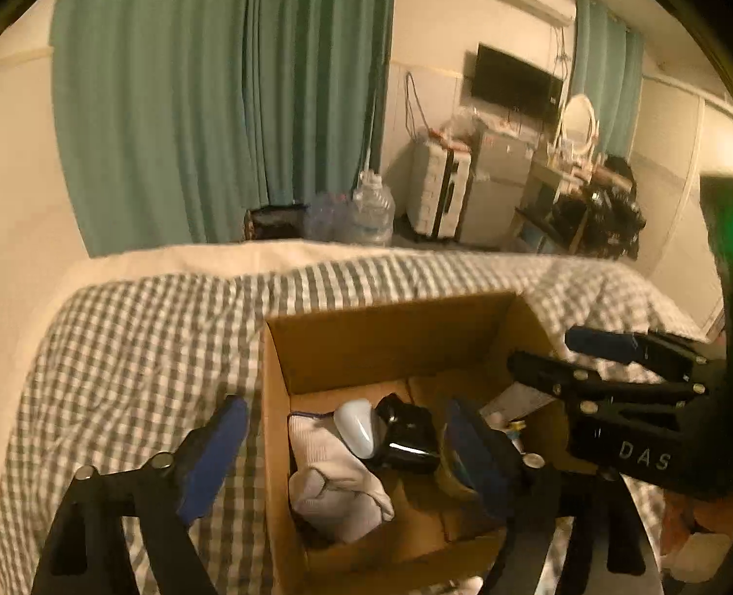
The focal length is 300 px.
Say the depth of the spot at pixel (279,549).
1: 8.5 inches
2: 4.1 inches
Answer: 2
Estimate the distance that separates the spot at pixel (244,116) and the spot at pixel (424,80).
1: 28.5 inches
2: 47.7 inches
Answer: 2
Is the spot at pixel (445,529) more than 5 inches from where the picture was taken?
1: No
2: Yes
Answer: 2
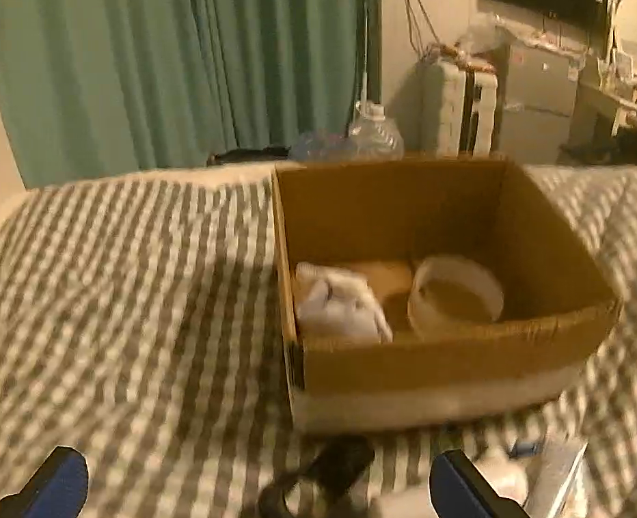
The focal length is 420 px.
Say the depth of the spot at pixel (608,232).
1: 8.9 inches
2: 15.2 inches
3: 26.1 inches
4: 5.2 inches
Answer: 2
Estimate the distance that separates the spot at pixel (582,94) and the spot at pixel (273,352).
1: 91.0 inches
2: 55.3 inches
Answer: 1
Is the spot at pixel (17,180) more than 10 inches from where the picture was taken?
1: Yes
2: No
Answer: 1
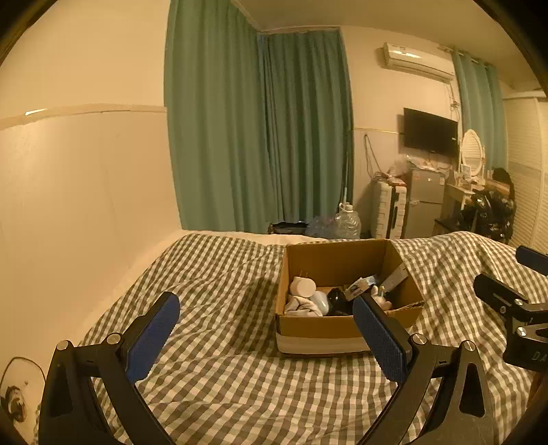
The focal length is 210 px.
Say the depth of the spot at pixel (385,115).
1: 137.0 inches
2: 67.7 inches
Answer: 2
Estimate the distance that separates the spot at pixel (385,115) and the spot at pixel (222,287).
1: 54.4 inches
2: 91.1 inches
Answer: 2
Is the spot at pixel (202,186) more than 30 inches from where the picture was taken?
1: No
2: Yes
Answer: 2
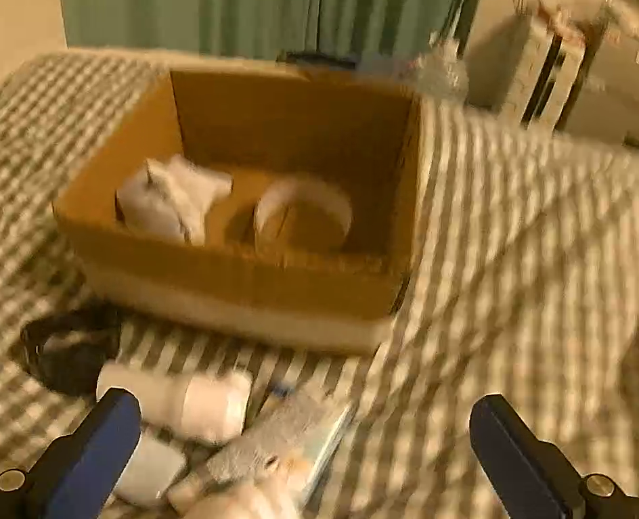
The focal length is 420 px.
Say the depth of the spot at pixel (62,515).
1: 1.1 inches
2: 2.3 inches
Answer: 2
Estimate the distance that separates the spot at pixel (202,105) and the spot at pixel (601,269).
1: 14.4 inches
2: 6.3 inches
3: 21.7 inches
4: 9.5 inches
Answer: 1
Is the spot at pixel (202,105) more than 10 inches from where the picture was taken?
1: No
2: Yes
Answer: 2
